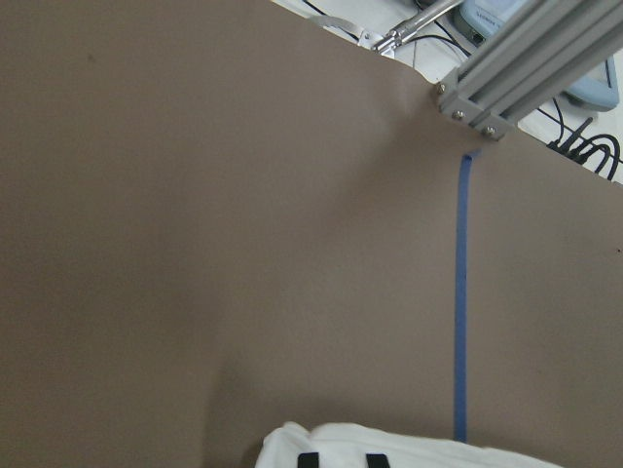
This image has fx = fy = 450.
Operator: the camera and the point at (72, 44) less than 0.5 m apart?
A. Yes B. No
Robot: A
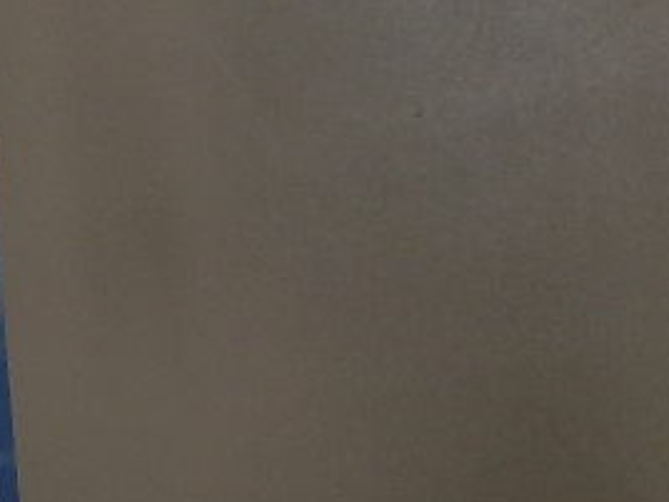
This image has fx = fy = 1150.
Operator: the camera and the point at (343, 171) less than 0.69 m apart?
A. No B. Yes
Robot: B
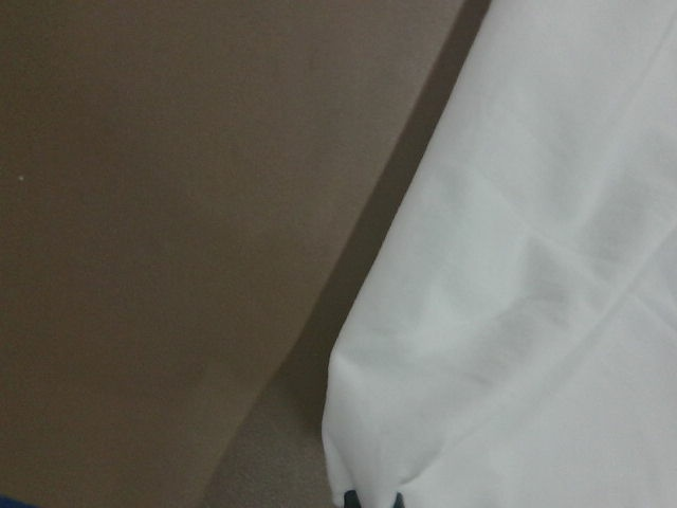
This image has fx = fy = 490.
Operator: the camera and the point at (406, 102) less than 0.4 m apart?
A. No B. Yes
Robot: B
